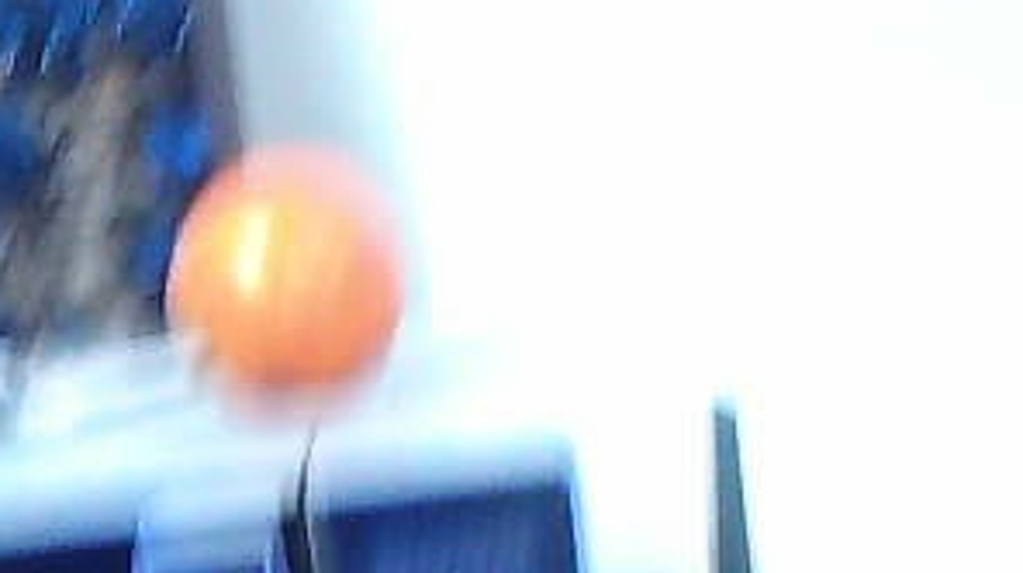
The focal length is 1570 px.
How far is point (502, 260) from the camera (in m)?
0.852
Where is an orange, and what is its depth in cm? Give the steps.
Pixel: (285, 267)
Edges: (171, 276), (402, 276)
Size in the image = 402 − 171 = 231 px
Real size ≈ 7.4 cm
Distance = focal length × real size / size in the image = 1570 × 7.4 / 231 = 50.3 cm
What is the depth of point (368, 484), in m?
0.436
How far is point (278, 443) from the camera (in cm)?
47.0
